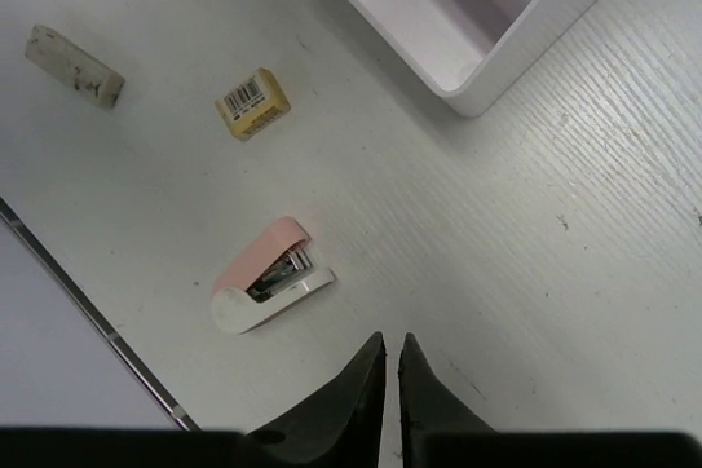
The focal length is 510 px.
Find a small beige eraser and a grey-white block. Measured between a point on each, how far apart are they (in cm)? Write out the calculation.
Small beige eraser: pixel (252, 104), depth ≈ 25.9 cm
Grey-white block: pixel (75, 66), depth ≈ 27.9 cm
Difference in the image plane ≈ 11.0 cm
Depth difference = 27.9 - 25.9 = 2.0 cm
Distance = sqrt(difference in the image plane^2 + depth difference^2) = sqrt(11.0^2 + 2.0^2) = 11.2 cm
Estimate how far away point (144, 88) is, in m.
0.285
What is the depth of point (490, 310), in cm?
26.5
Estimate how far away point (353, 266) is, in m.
0.276
